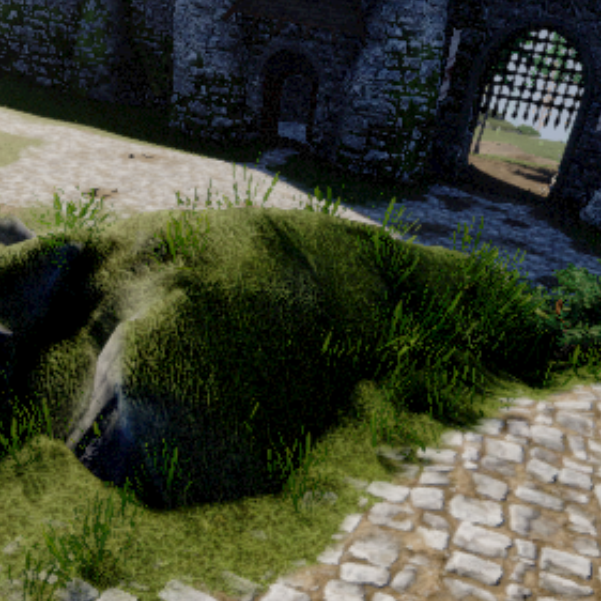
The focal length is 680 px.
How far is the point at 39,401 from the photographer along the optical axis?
19.6 feet

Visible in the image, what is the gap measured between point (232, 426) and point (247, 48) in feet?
97.9

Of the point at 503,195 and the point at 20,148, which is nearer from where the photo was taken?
the point at 20,148

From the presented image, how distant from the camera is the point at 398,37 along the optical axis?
30018 mm

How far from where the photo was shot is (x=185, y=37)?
32686mm

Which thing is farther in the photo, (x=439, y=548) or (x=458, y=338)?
(x=458, y=338)

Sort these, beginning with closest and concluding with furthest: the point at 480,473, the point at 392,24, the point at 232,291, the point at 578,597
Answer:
the point at 578,597 < the point at 480,473 < the point at 232,291 < the point at 392,24

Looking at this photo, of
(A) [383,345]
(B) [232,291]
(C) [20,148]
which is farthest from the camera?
(C) [20,148]

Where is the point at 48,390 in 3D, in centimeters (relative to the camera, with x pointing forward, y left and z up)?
(599, 222, -82)

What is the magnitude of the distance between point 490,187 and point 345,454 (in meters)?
30.9

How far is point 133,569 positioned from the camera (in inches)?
174

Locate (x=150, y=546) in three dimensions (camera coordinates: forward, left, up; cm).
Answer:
(463, 107, -176)

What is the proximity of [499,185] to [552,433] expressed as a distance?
30865 millimetres

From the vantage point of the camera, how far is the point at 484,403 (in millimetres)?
7042

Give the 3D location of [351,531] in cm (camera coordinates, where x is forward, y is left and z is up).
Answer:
(493, -39, -176)

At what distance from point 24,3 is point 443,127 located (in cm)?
2293

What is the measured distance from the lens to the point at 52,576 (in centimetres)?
432

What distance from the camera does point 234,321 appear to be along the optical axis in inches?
250

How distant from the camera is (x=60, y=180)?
22.9m

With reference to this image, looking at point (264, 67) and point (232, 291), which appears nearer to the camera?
point (232, 291)

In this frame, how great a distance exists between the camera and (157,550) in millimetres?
4598

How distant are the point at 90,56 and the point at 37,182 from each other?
56.7 ft

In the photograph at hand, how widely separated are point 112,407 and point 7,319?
1.55 metres
